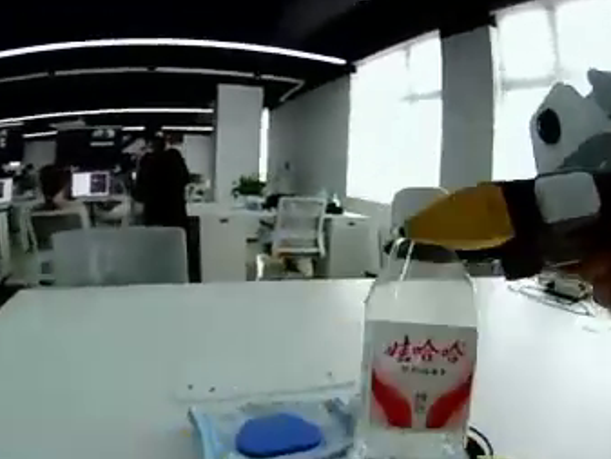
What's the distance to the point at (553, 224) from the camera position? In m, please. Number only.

0.148

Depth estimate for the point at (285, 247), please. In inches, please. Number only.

137.1

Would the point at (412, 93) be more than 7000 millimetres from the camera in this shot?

No.

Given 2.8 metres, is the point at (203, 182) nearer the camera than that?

No.

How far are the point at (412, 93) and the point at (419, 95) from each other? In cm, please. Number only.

12.1

